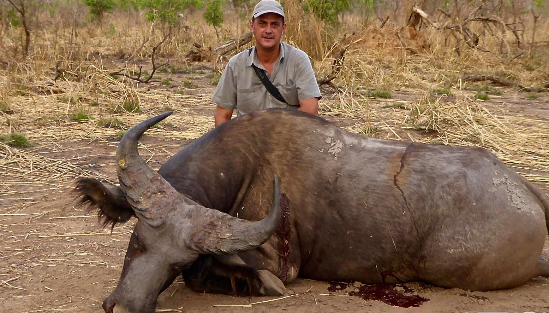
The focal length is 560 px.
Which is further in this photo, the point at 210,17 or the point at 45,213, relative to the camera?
the point at 210,17

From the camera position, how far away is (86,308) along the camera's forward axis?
10.9 ft

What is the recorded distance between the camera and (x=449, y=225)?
3.54 m

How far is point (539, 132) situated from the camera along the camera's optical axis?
774 cm

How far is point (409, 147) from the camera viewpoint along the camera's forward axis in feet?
12.7

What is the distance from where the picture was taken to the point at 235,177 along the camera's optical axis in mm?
3650

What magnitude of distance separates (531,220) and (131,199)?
8.04ft

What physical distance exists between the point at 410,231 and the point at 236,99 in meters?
2.43

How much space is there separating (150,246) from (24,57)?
8.63 meters

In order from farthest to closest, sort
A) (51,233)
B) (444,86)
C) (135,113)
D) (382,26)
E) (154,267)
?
1. (382,26)
2. (444,86)
3. (135,113)
4. (51,233)
5. (154,267)

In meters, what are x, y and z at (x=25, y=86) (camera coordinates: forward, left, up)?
(9.20, 4.18, 1.17)

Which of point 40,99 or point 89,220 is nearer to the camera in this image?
point 89,220

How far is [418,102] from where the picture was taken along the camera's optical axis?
802 cm

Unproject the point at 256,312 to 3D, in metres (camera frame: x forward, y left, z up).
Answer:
(3.30, 0.11, -0.92)

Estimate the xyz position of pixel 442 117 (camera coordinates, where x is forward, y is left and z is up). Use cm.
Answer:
(763, -228, 53)

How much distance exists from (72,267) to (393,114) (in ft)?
19.0

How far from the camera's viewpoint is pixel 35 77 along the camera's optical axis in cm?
958

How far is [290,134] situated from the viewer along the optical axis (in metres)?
3.80

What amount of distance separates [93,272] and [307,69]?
8.66 ft

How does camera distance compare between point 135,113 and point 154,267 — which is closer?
point 154,267

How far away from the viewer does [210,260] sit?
317cm

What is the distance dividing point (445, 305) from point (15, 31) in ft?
39.5

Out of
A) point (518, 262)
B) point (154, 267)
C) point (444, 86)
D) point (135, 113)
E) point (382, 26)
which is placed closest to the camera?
point (154, 267)
